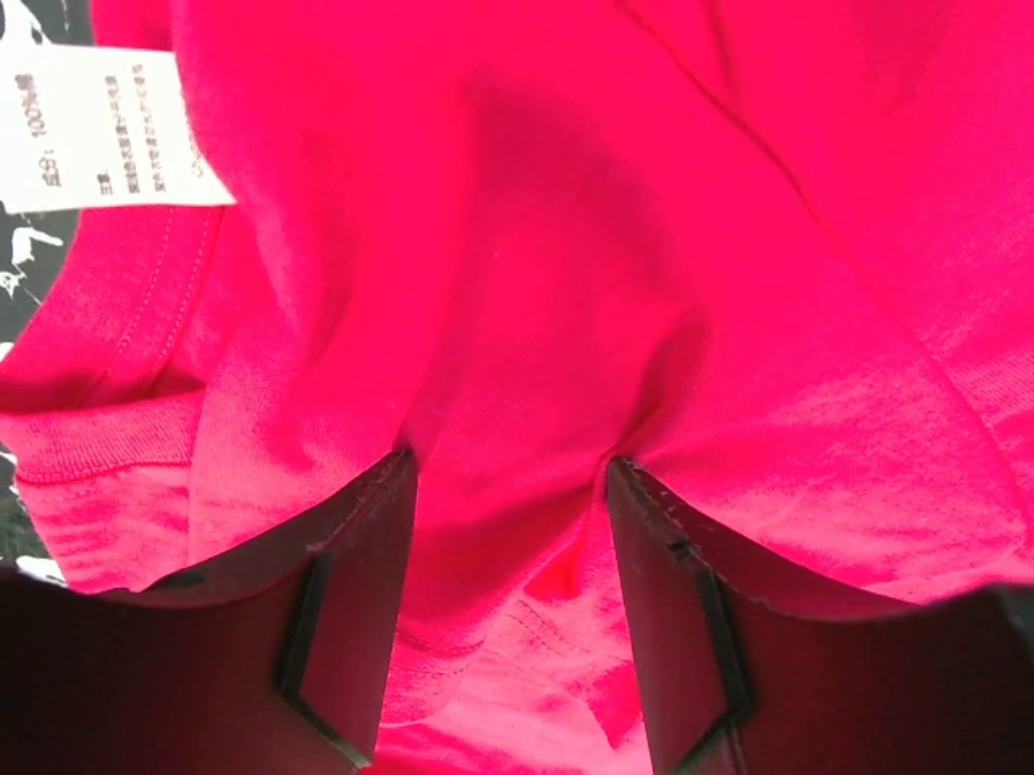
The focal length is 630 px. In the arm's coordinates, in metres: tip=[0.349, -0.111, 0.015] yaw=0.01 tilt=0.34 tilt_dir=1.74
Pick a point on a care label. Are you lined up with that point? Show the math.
Care label: at (105, 131)
Where the gripper would land: (511, 474)
Gap right in the picture ~ -0.079 m
Gap up in the picture ~ 0.074 m
Picture right, in the arm's axes = (cos(yaw), sin(yaw)) = (cos(0.01), sin(0.01)) = (1.000, 0.010)
Picture up, in the arm's axes = (-sin(yaw), cos(yaw)) = (-0.010, 1.000)
Move = gap right * picture right + gap up * picture up = -0.079 * (1.000, 0.010) + 0.074 * (-0.010, 1.000) = (-0.080, 0.073) m
Goal = tip + move = (0.349, -0.111) + (-0.080, 0.073) = (0.269, -0.038) m
Distance to move = sqrt((-0.080)**2 + 0.073**2) = 0.108 m
Lined up (within 0.02 m)? 0.108 >= 0.02, so no
